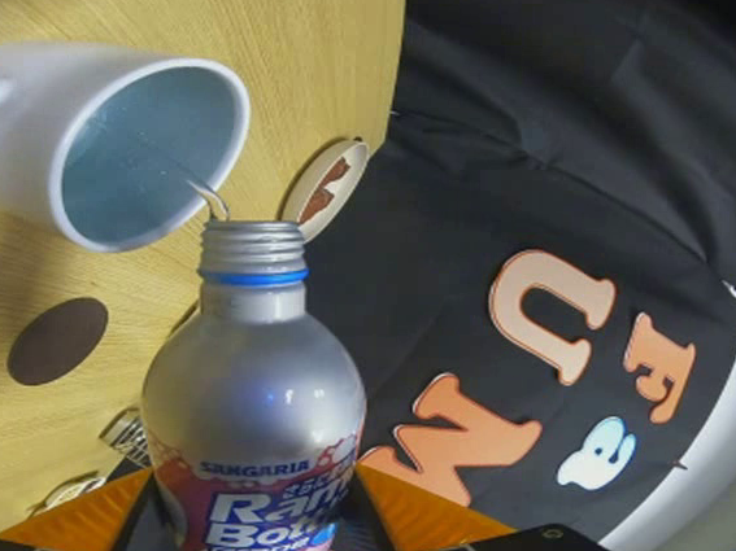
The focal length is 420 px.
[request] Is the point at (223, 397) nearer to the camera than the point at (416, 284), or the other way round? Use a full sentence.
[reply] In this photo, of the point at (416, 284) and the point at (223, 397), the one closer to the camera is the point at (223, 397).
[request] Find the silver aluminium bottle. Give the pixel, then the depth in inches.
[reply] (253, 383), 4 inches
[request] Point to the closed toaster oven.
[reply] I can't spot any closed toaster oven.
